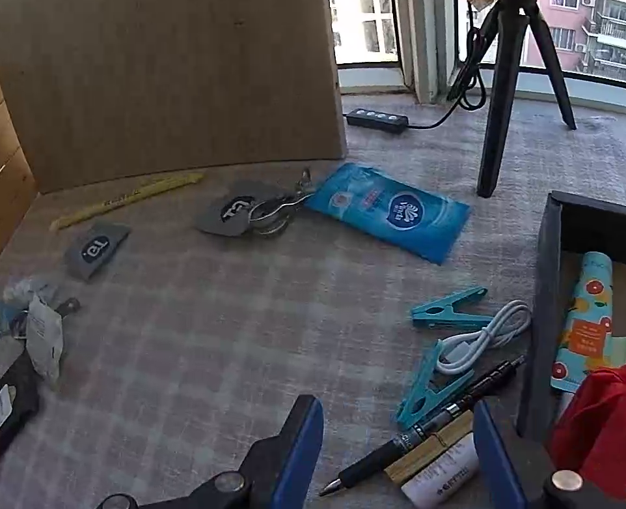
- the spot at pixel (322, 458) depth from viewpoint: 215 mm
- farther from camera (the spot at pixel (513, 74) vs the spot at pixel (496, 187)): the spot at pixel (496, 187)
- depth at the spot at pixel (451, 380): 217 mm
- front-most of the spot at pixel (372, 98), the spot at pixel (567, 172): the spot at pixel (567, 172)
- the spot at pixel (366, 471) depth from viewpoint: 197 mm
